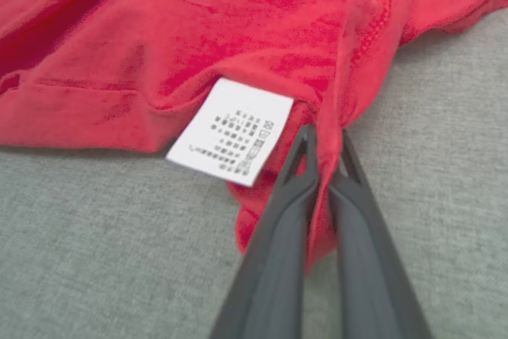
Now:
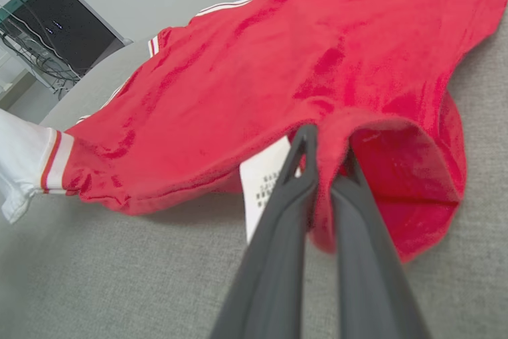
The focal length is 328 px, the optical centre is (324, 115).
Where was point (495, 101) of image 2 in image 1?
[486, 74]
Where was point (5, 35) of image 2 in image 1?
out of view
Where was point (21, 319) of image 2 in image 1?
out of view
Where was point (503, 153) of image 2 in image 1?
[496, 130]
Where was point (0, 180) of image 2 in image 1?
out of view
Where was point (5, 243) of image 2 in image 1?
out of view
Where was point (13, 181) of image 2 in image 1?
out of view
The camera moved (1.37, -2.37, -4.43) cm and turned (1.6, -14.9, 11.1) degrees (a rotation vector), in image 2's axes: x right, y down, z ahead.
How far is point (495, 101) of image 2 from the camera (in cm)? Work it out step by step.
Same point in image 1: (486, 74)
Lens distortion: small
Corrected for the turn = (486, 74) rotated by (-1.6, 14.9, -11.1) degrees = (596, 31)
Disparity in x = 596 - 495 = 101 px
Pixels from centre = 596 - 324 = 272 px
Depth = (focal length · move right - pixels from centre · move ahead) / disparity = (328 · 1.37 - 272 · (-4.43)) / 101 = (449.36 - (-1204.96)) / 101 = 1654.32 / 101 = 16.4 cm
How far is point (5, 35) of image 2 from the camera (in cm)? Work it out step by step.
Same point in image 1: out of view, so can't triangulate
Estimated depth ≈ 164.9 cm
